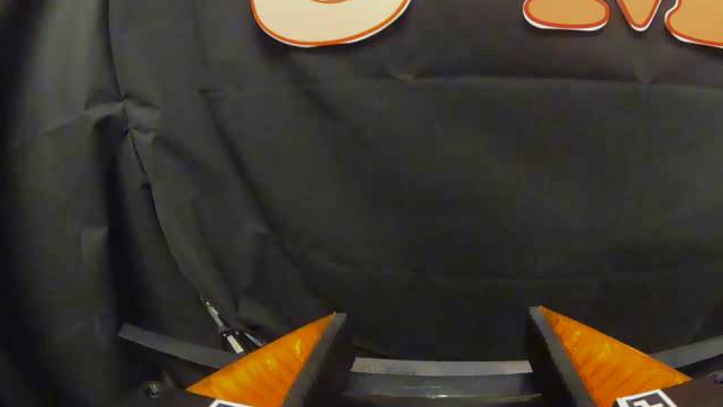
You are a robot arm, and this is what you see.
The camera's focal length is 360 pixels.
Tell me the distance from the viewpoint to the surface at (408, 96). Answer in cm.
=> The surface at (408, 96) lies at roughly 51.7 cm from the camera.
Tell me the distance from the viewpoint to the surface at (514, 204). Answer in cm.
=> The surface at (514, 204) lies at roughly 55.0 cm from the camera.
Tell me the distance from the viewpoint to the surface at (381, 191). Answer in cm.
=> The surface at (381, 191) lies at roughly 61.7 cm from the camera.
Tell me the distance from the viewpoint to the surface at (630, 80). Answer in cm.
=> The surface at (630, 80) lies at roughly 38.6 cm from the camera.
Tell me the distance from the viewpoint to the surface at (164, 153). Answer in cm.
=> The surface at (164, 153) lies at roughly 64.4 cm from the camera.
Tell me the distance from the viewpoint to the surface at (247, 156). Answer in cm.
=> The surface at (247, 156) lies at roughly 67.7 cm from the camera.
